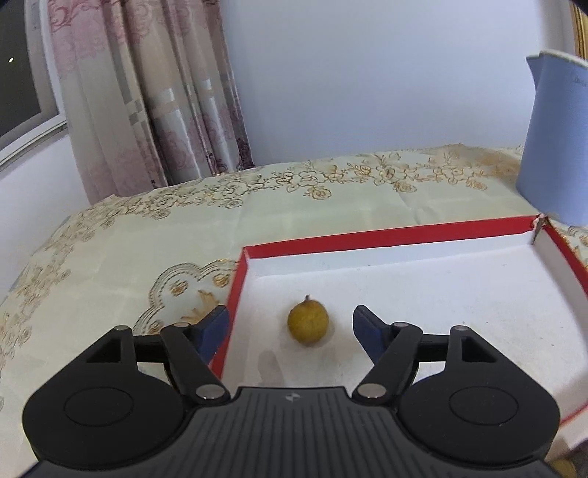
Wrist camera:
[request] Tell me the width of the small brown round fruit in the real world. (Unit: centimetres) Tell me briefly.
[reply] Approximately 3.2 centimetres.
[request] Estimate the distance between the camera and the red tray. (Unit: centimetres) Tell me briefly.
[reply] Roughly 23.7 centimetres.
[request] Kindly provide the distance between the red tray located at (367, 239) and the small brown round fruit located at (307, 326). (Unit: centimetres) Answer in a sentence.
[reply] They're about 9.8 centimetres apart.
